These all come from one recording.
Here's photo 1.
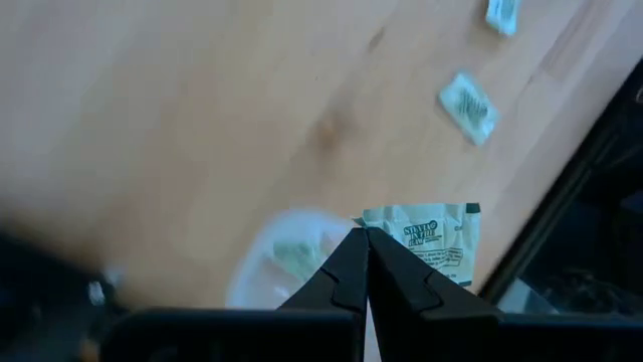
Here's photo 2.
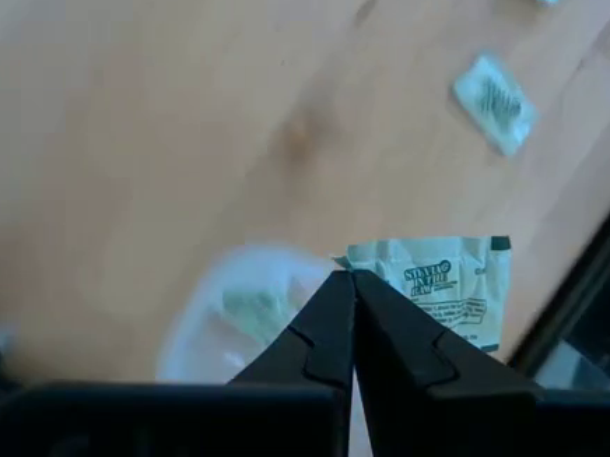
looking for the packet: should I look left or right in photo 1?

right

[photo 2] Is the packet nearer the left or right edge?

right

